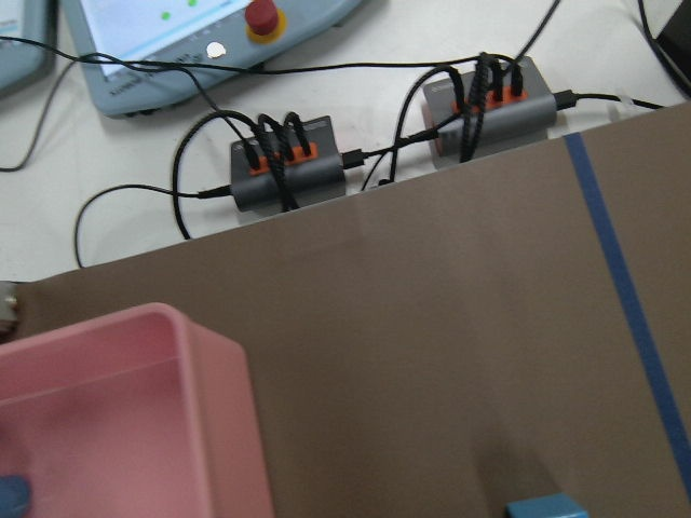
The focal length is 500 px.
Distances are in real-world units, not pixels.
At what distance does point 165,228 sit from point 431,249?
260 mm

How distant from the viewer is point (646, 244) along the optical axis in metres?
0.287

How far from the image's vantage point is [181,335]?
206 mm

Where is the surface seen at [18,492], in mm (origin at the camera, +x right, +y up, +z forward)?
(-196, -141, 297)

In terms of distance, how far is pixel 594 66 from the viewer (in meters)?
0.430

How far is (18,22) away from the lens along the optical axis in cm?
49.2

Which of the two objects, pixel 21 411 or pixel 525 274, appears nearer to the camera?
pixel 525 274

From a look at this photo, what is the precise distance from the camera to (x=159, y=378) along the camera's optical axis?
0.306m

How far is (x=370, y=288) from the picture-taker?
0.302m

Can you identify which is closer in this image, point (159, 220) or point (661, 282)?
point (661, 282)

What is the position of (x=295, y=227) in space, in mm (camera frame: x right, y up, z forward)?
(-33, 19, 318)

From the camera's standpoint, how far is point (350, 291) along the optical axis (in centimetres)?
30.3

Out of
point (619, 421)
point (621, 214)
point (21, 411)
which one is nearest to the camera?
point (619, 421)

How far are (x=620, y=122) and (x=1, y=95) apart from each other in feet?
1.848

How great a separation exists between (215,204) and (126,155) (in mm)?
107

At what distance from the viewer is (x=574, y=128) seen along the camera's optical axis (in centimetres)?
41.9

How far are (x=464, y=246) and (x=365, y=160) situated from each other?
15.7 cm

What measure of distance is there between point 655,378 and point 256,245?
0.793 ft

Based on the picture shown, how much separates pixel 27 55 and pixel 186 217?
0.764 feet

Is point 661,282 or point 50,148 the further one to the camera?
point 50,148

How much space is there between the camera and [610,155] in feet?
0.989

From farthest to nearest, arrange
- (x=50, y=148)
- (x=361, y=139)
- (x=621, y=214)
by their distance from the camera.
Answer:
(x=50, y=148) > (x=361, y=139) > (x=621, y=214)

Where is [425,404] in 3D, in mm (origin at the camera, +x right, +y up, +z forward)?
(45, -83, 283)
